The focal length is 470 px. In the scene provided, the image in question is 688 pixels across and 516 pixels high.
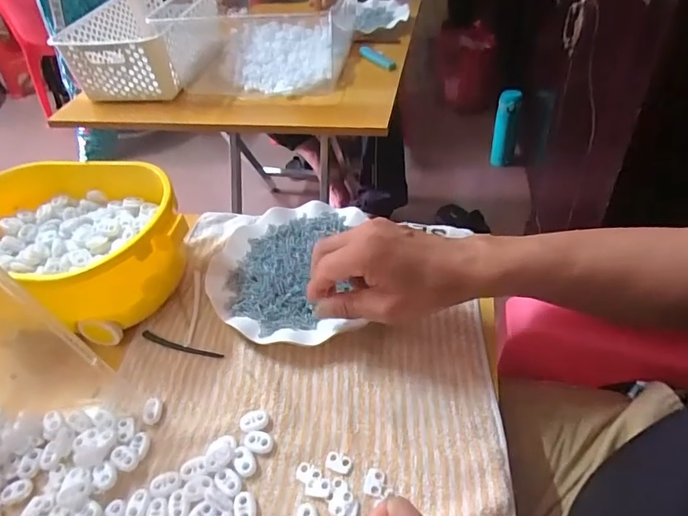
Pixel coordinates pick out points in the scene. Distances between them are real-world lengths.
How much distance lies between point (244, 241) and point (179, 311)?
0.098m

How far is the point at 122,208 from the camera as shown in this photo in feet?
1.629

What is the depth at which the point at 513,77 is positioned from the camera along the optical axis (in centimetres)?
138.4

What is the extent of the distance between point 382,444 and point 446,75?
133.8cm

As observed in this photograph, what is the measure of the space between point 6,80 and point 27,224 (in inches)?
84.34

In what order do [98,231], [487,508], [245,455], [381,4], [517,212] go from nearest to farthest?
[487,508]
[245,455]
[98,231]
[381,4]
[517,212]

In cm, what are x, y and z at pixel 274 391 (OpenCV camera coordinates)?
(-5.8, 11.0, 39.7)

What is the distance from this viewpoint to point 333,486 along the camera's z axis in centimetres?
34.1

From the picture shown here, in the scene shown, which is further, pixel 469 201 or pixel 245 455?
pixel 469 201

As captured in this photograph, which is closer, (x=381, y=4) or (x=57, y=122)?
(x=57, y=122)

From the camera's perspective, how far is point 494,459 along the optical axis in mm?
346

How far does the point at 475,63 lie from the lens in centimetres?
141.5

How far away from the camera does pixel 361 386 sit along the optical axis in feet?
1.307

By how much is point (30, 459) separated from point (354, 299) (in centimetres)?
27.9

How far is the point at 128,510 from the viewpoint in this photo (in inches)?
13.36

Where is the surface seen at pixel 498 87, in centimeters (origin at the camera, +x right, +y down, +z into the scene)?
(47.0, -52.4, 144.1)

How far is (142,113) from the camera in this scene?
0.790m

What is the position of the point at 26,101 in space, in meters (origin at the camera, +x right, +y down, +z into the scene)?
(-1.516, -0.751, 2.199)

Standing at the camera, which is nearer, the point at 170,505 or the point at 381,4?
the point at 170,505

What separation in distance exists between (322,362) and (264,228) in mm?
170

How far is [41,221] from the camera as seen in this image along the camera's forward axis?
495 millimetres

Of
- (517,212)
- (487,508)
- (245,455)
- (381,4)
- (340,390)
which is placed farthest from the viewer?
(517,212)

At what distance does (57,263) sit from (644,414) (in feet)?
1.746
